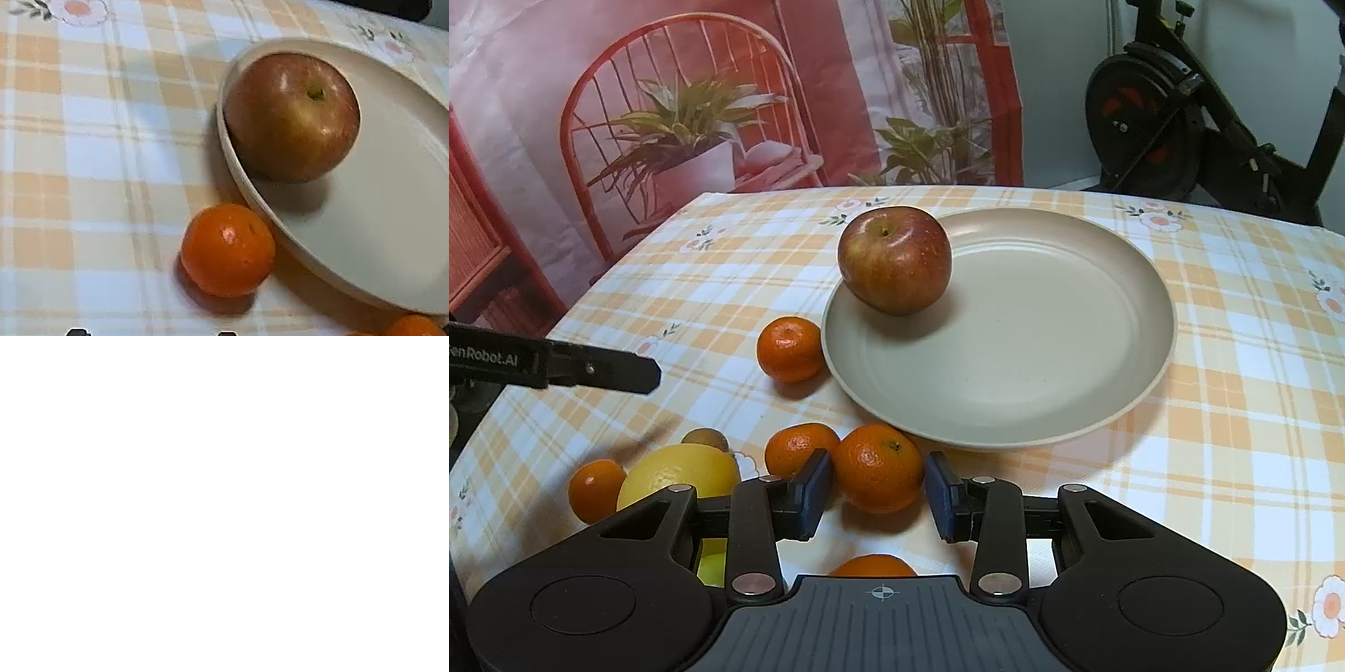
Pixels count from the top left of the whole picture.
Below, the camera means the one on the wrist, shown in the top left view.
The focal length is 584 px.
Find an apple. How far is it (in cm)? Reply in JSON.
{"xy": [292, 117], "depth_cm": 25.0}
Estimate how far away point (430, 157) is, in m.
0.351
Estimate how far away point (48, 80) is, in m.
0.300
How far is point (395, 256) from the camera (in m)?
0.289
